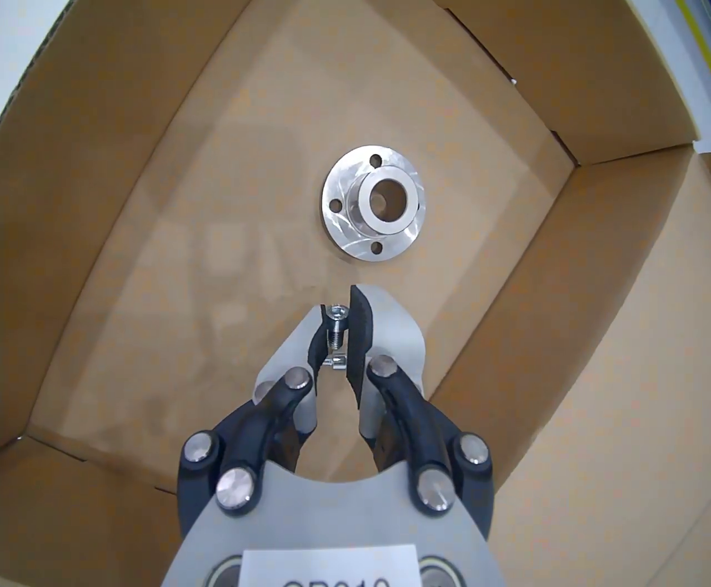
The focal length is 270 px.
Between the point at x=176, y=525 and the point at x=607, y=358, which is further from where the shot was taken?
point at x=176, y=525
Can you tell how far the small bolt located at x=336, y=330 is from the camera (cm)? Leave out the unit.
11.2
By how much does the camera's distance to the point at x=168, y=317 exceed its distance to the point at x=207, y=488 (cm)? Leave out the unit.
7.1
What's the depth to the point at x=455, y=59 (cm)? Leave out the unit.
13.4
Estimate depth: the point at x=181, y=409. (in cm) Leave out the unit.
14.0
